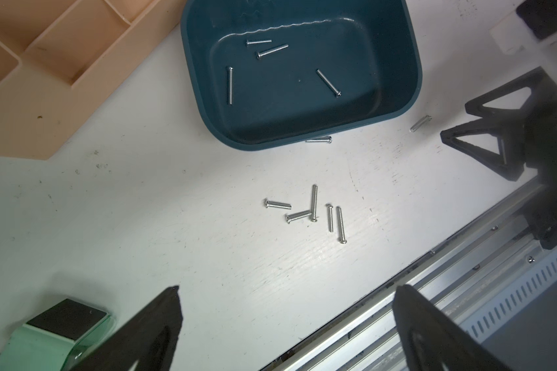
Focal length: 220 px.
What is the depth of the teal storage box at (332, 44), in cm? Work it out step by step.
Physical size ≈ 25.1 cm
Opposite edges: (190, 75), (412, 27)
Size in pixels = √((412 - 190)² + (75 - 27)²) = 227 px
Distance = focal length · physical size / size in pixels = 220 · 25.1 / 227 = 24.3 cm
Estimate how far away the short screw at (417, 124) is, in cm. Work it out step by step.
Physical size ≈ 3.9 cm
Opposite edges: (409, 131), (430, 115)
Size in pixels = √((430 - 409)² + (131 - 115)²) = 26 px
Distance = focal length · physical size / size in pixels = 220 · 3.9 / 26 = 33.0 cm
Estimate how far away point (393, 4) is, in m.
0.261
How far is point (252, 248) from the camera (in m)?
0.274
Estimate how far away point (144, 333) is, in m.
0.071
